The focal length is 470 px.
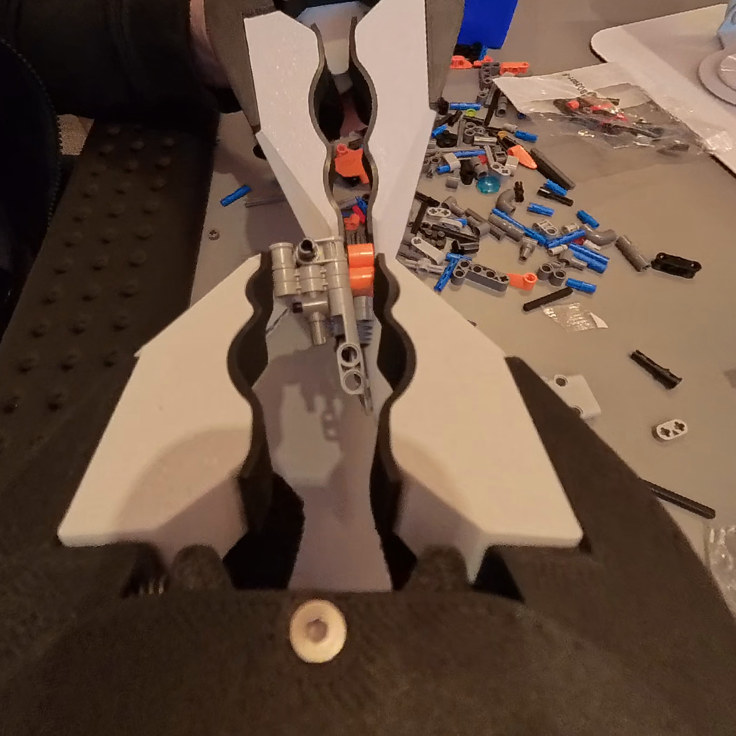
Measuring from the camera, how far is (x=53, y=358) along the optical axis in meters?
0.235

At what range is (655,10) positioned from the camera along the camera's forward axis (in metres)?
0.428

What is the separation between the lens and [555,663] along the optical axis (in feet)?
0.177

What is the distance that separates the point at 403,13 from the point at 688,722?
18.4 cm

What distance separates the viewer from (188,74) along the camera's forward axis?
281mm

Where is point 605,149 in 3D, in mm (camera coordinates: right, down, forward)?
(170, -162, 340)

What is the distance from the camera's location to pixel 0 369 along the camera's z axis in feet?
0.762

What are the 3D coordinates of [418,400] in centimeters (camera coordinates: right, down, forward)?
(0.8, 0.5, 8.6)

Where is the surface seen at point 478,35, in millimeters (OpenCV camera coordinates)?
(96, -296, 389)

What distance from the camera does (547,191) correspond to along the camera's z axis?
31.6cm

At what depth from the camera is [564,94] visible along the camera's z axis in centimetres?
35.1

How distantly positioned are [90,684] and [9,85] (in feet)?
1.167

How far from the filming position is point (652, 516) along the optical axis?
73 mm

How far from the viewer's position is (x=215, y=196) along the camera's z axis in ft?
1.038
